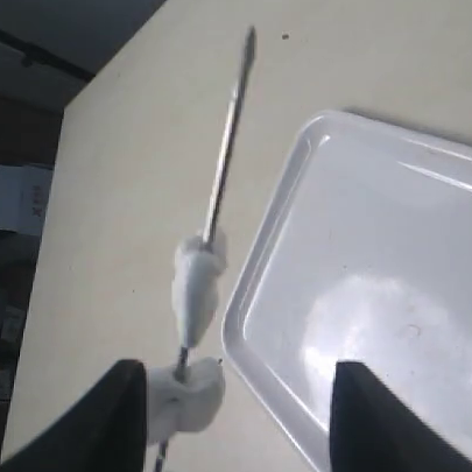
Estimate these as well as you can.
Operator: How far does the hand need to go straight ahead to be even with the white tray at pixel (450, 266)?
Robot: about 166 millimetres
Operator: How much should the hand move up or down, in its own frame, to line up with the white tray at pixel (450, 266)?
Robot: 38 millimetres down
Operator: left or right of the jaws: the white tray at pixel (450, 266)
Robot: right
